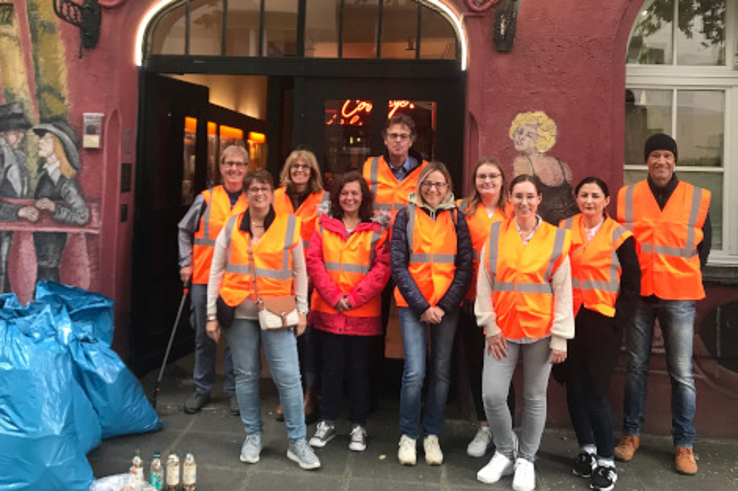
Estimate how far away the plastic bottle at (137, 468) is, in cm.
363.5
